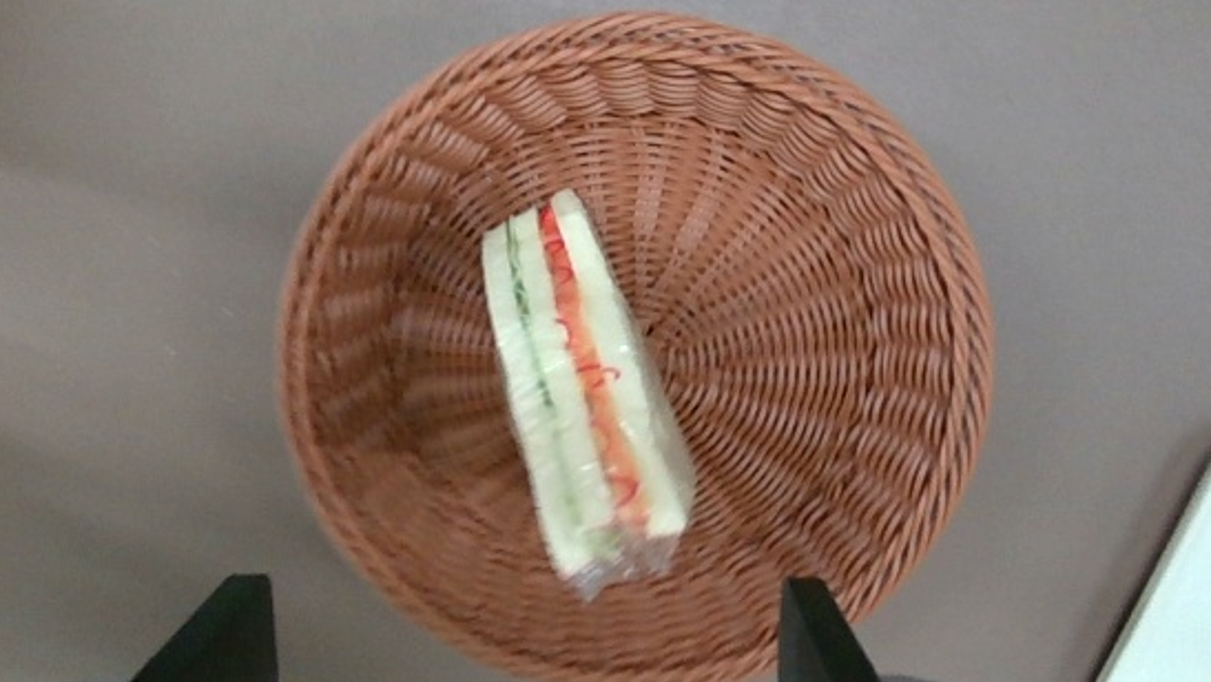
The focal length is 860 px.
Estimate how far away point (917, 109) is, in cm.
37.3
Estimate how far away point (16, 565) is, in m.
0.439
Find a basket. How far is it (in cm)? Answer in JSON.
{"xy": [791, 249], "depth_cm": 37.6}
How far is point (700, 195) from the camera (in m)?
0.372
